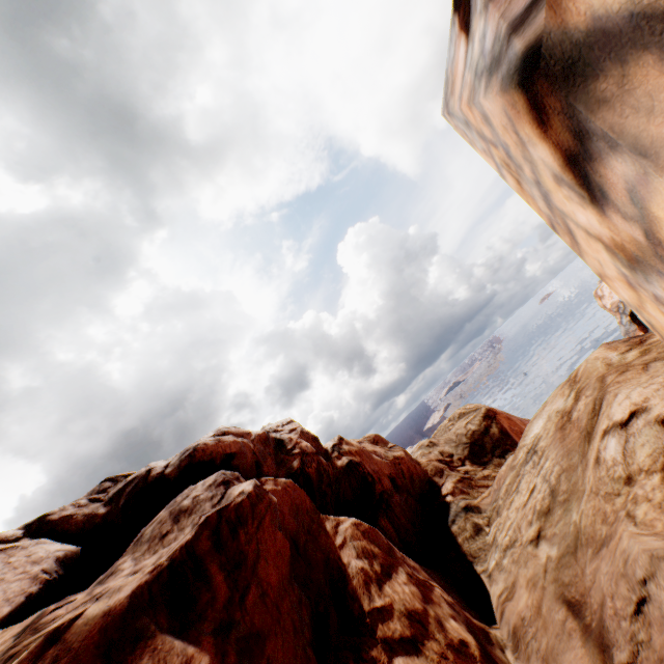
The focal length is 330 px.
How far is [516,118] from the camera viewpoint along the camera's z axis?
3145mm

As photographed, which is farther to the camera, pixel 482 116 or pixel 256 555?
pixel 256 555

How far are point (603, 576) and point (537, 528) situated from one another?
3719 millimetres

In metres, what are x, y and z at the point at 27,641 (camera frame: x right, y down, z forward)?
(-4.51, 4.59, 4.92)

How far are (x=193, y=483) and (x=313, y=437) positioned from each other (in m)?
8.64

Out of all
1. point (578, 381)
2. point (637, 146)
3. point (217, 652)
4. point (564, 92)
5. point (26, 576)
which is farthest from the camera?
point (578, 381)

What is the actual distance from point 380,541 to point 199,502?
626cm

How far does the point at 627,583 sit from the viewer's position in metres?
5.73

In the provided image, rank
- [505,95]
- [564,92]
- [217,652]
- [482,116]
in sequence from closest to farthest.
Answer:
[564,92]
[505,95]
[482,116]
[217,652]

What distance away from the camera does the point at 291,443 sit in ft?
55.1

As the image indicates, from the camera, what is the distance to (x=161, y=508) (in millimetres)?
10539

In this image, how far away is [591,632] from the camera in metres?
6.44

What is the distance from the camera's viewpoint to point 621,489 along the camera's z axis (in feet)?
24.3

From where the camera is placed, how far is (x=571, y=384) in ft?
38.2

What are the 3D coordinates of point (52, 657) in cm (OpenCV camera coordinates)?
(-358, 417, 425)

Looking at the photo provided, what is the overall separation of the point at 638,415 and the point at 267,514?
9.35m

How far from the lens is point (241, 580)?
6996 millimetres

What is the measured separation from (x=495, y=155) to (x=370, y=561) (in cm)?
1084

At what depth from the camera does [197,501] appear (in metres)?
8.83

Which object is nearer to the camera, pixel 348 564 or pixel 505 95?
pixel 505 95

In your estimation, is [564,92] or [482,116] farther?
[482,116]

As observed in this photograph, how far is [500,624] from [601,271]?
1110 cm

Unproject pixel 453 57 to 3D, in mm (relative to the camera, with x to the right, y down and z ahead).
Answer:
(2001, -4504, 5449)
